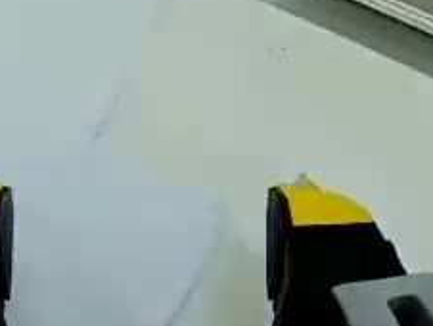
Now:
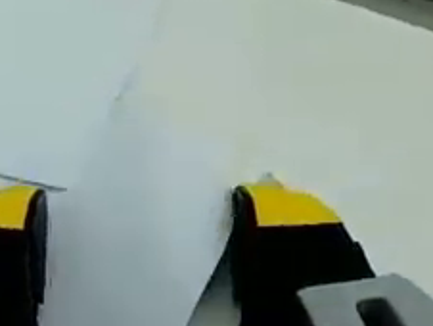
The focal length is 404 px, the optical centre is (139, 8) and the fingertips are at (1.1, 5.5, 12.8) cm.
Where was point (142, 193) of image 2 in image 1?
[117, 217]
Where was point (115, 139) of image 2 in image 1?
[98, 158]
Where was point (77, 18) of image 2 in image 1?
[69, 33]
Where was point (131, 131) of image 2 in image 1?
[113, 151]
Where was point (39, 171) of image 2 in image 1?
[19, 183]
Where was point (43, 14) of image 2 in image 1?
[36, 26]
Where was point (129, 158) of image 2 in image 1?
[107, 182]
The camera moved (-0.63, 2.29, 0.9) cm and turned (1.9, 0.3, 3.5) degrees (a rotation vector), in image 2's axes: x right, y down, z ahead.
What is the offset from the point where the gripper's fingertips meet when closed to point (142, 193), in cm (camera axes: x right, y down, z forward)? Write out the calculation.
Match in image 1: (117, 217)
Lens distortion: too large to triangulate
Depth: about 12.6 cm
Right of the camera: about 0.1 cm
Down from the camera: about 6.2 cm
Offset = (right, down, depth) - fingertips = (0.1, 6.2, 12.6) - (1.1, 5.5, 12.8) = (-1.0, 0.7, -0.2) cm
If I closed now, would that point be between the fingertips? yes
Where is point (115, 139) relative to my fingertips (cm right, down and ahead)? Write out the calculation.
Match in image 1: (98, 158)
Lens distortion: too large to triangulate
Depth: about 15.4 cm
Right of the camera: about -0.9 cm
Down from the camera: about 5.2 cm
Offset = (right, down, depth) - fingertips = (-0.9, 5.2, 15.4) - (1.1, 5.5, 12.8) = (-2.0, -0.3, 2.6) cm
If I closed now, would that point be between the fingertips? no
